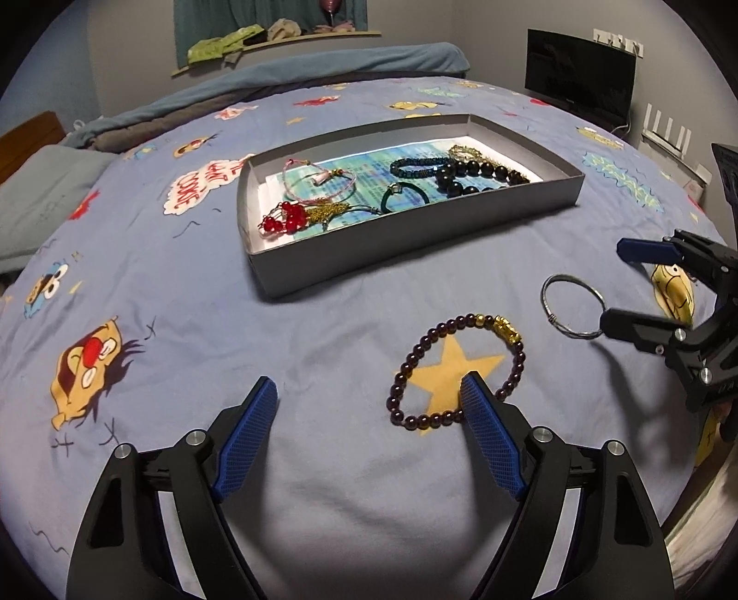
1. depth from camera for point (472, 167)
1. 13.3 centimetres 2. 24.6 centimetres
2
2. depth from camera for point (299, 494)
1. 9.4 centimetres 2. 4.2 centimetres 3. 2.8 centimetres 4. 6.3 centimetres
1
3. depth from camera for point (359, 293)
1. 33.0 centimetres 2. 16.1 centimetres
2
